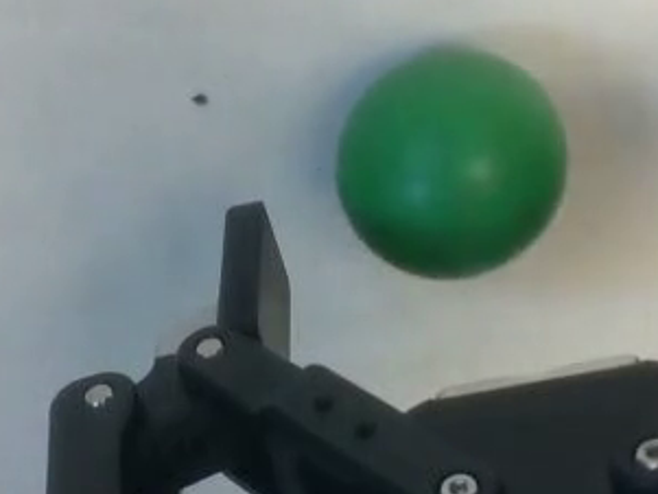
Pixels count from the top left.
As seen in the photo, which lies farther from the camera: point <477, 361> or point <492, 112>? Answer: point <477, 361>
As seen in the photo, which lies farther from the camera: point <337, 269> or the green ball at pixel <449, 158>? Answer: point <337, 269>
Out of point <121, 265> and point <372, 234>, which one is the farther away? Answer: point <121, 265>
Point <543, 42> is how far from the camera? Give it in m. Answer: ~0.266 m
